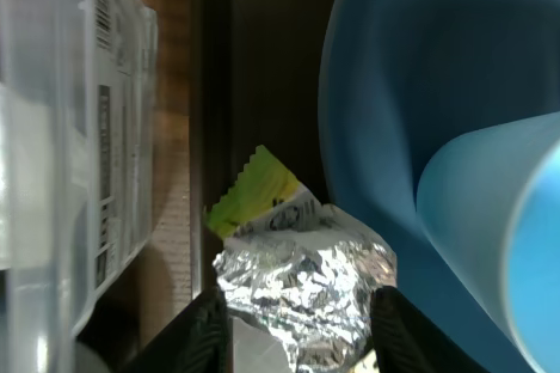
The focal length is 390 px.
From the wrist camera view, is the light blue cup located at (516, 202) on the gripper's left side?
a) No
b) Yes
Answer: a)
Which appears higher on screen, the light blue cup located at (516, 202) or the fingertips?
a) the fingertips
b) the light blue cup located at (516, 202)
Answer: b)
